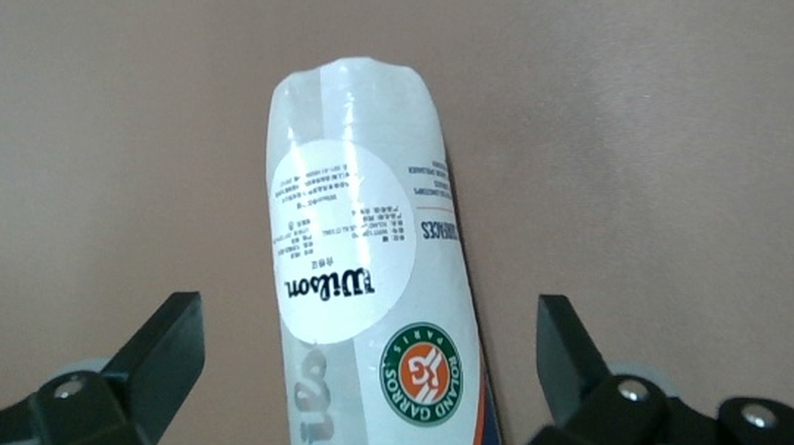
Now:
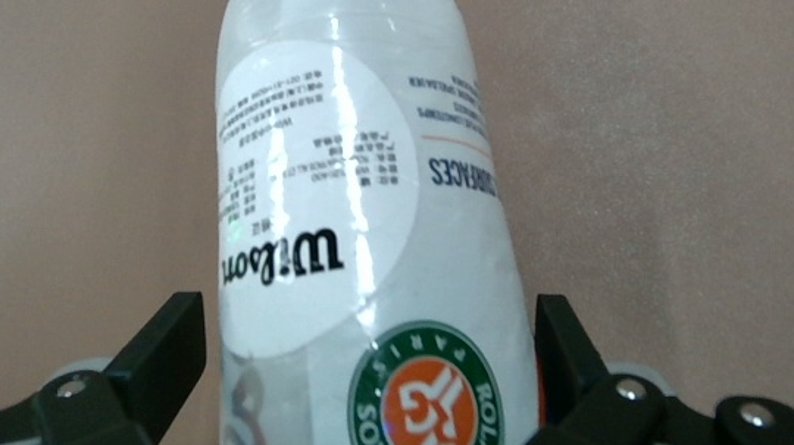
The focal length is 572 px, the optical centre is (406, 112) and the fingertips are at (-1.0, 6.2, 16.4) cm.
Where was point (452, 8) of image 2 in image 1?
[431, 107]
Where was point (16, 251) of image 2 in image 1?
[113, 235]
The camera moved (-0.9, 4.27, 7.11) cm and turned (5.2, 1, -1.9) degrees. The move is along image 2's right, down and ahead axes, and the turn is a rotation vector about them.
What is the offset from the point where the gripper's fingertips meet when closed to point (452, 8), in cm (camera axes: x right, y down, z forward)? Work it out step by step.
Match in image 1: (431, 107)
Lens distortion: small
With the camera's turn undone = (431, 107) rotated by (-5.2, -1, 1.9) degrees = (420, 160)
Shift in y = 160 - 8 = 152 px
Pixels from centre = 160 - 112 = 48 px
Depth = (focal length × move down - pixels from centre × move ahead) / shift = (572 × 4.27 - 48 × 7.11) / 152 = (2442.44 - 341.28) / 152 = 2101.16 / 152 = 13.8 cm
Right of the camera = (x - centre x) × depth / focal length = (452 - 406) × 13.8 / 572 = 1.1 cm
Down from the camera = (y - centre y) × depth / focal length = (8 - 112) × 13.8 / 572 = -2.5 cm
From the fingertips = (right, down, depth) - fingertips = (1.1, -2.5, 13.8) - (-1.0, 6.2, 16.4) = (2.1, -8.7, -2.6) cm
Between the fingers? no
